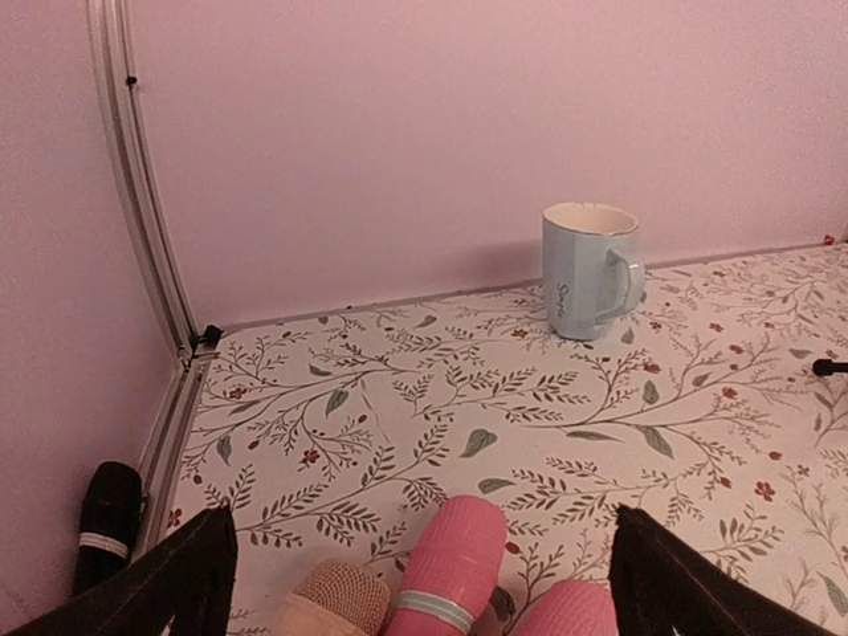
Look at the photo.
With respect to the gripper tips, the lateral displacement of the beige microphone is 3.5 cm to the left.
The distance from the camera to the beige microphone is 16.5 cm.
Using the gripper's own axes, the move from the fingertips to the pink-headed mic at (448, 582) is 1.2 cm to the right, 9.7 cm down and 4.5 cm forward.
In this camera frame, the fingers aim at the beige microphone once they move down.
